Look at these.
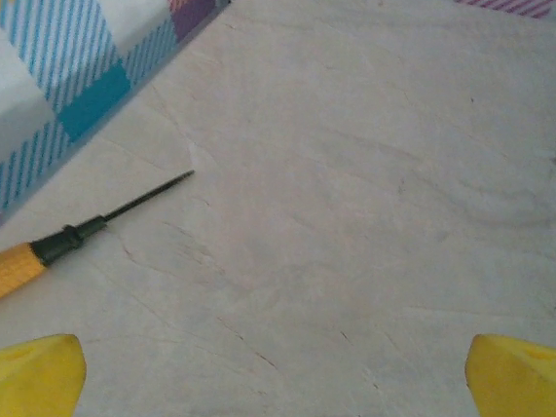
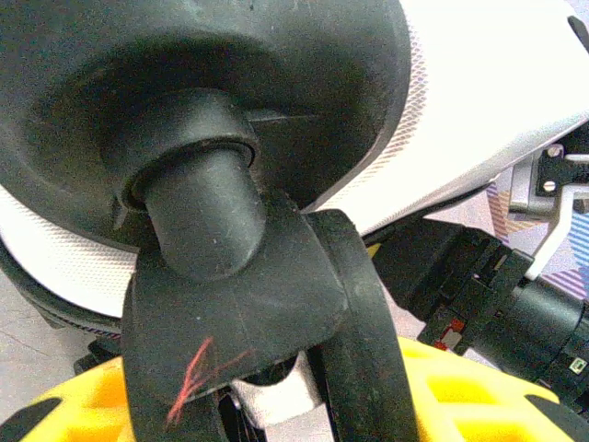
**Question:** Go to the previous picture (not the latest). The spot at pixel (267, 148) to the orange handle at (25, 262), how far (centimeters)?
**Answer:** 16.6

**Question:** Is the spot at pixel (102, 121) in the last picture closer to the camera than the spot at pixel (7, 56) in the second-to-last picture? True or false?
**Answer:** True.

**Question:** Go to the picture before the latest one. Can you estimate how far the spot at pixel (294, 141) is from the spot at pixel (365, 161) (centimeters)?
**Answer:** 5.3

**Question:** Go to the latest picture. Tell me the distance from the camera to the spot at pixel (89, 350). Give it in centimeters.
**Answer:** 20.9

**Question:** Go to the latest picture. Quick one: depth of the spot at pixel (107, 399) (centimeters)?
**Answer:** 6.6

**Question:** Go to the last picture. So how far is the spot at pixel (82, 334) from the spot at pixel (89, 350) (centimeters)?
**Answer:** 1.5

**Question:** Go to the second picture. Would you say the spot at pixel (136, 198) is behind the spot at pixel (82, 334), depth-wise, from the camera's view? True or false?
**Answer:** False.

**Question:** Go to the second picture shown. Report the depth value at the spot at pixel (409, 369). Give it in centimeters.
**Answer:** 7.0

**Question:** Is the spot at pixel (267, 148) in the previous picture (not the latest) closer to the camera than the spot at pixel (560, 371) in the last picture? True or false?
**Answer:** False.

